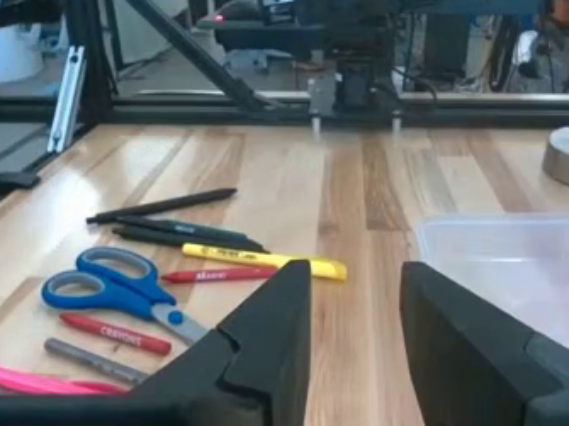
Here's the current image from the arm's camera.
Query: As the wrist camera sees it, which direction, right or left, brings the gripper toward contact with the pink pencil at column 19, row 381?
Result: left
Query: After a left-right mirror of this image, would the pink pencil at column 19, row 381 sit in the left or right half?
Result: right
